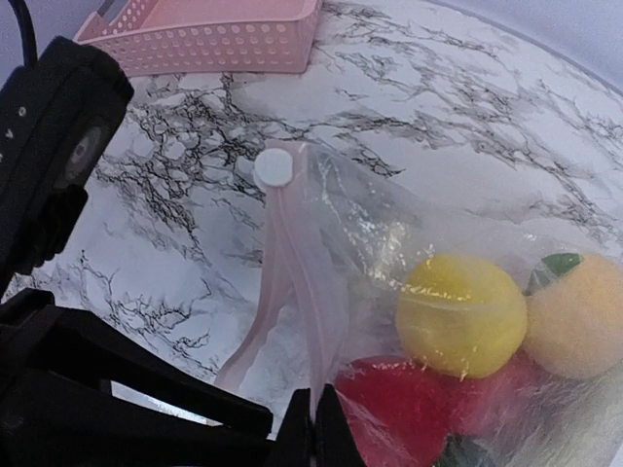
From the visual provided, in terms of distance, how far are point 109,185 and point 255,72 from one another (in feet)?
0.669

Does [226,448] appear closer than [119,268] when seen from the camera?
Yes

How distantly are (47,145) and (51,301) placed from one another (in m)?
0.091

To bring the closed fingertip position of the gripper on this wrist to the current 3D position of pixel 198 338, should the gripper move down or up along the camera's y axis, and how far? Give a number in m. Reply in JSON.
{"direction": "down", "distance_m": 0.040}

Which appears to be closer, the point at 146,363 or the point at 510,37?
the point at 146,363

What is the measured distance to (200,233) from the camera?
294mm

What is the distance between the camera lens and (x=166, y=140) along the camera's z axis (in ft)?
1.080

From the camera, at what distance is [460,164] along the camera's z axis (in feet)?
0.954

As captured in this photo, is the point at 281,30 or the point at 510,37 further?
the point at 510,37

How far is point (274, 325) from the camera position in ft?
0.868

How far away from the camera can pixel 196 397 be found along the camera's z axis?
3.83 inches

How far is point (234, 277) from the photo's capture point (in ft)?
0.916

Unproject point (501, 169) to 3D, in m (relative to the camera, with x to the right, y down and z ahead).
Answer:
(0.193, -0.060, 0.286)

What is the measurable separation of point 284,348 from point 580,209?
12.75 inches

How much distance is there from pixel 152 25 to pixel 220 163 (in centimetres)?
29.2

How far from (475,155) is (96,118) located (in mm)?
317

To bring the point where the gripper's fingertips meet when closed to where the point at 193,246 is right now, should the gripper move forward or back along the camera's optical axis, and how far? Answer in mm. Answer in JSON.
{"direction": "forward", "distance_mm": 197}

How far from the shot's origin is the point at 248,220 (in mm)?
293

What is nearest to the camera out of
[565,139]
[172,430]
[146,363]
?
[172,430]

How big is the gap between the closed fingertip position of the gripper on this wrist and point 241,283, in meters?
0.191

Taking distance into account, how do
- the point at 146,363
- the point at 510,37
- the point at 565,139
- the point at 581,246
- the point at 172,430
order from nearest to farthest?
the point at 172,430, the point at 146,363, the point at 581,246, the point at 565,139, the point at 510,37

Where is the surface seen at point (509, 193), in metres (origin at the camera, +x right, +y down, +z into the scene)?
(0.196, -0.036, 0.278)

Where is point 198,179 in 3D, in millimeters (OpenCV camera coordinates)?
(-103, -50, 311)

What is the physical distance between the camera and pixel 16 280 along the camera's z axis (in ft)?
0.986

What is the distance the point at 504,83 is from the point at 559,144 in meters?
0.095

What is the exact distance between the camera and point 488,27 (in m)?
0.346

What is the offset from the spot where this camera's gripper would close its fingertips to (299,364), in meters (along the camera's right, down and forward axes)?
(-0.006, 0.055, 0.160)
